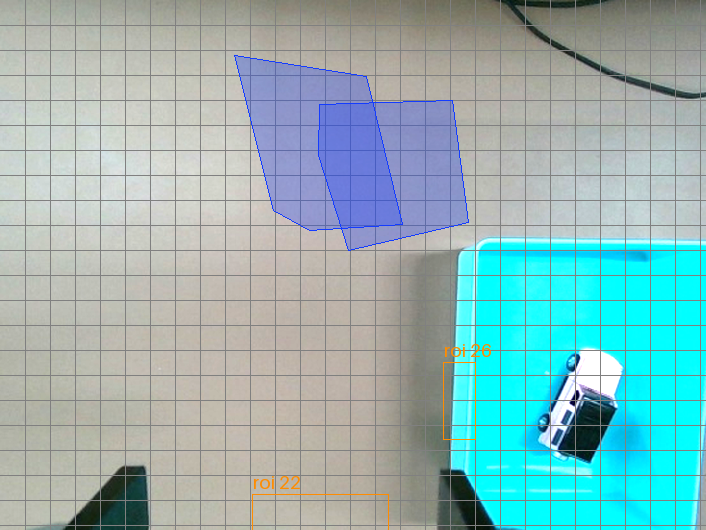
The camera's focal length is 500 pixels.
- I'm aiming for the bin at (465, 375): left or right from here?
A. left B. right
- B
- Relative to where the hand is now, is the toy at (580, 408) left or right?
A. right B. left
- A
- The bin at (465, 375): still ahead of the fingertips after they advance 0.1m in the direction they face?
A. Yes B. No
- A
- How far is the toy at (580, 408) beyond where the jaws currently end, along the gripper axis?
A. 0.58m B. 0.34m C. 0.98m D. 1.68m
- B
